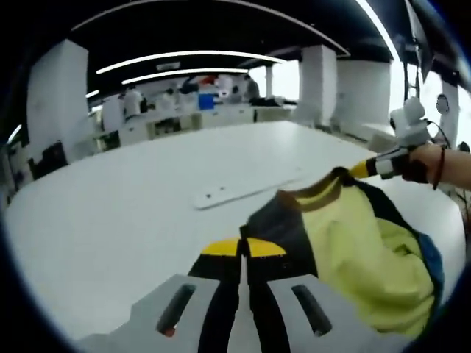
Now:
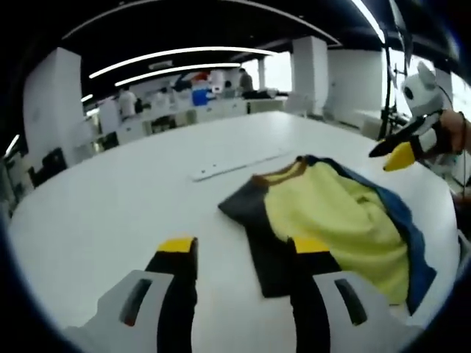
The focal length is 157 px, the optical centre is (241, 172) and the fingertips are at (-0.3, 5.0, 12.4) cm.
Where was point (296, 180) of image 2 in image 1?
[331, 206]
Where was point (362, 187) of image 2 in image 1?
[402, 231]
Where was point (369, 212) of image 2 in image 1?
[411, 265]
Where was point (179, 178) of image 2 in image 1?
[184, 199]
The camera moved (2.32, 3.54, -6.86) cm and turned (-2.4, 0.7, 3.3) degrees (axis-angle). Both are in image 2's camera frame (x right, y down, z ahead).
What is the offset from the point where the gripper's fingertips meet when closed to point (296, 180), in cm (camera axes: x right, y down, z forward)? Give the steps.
Match in image 1: (331, 206)
Lens distortion: too large to triangulate
Depth by eye ≈ 27.4 cm
Right of the camera ≈ 10.0 cm
Down from the camera ≈ 1.4 cm
Offset = (right, down, depth) - fingertips = (10.0, 1.4, 27.4) - (-0.3, 5.0, 12.4) = (10.3, -3.6, 15.0) cm
If I closed now, would that point be between the fingertips? no
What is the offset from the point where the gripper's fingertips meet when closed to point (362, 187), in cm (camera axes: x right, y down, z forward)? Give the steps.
Match in image 1: (402, 231)
Lens distortion: too large to triangulate
Depth by eye ≈ 19.1 cm
Right of the camera ≈ 19.1 cm
Down from the camera ≈ 2.4 cm
Offset = (right, down, depth) - fingertips = (19.1, 2.4, 19.1) - (-0.3, 5.0, 12.4) = (19.4, -2.6, 6.7) cm
If I closed now, would that point be between the fingertips? no
